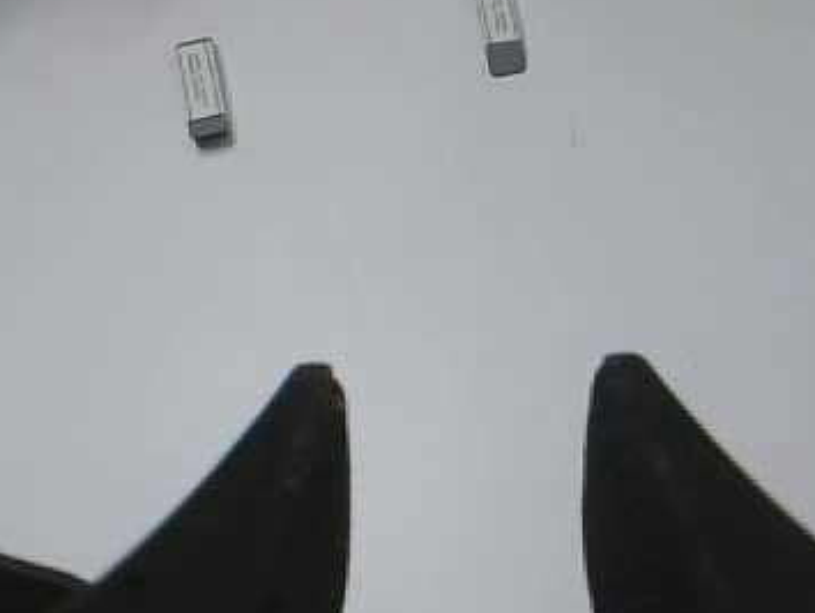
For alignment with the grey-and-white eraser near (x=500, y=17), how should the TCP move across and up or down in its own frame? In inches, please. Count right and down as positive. (0.7, 1.7)
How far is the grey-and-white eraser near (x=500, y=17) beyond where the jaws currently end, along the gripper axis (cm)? 34.9
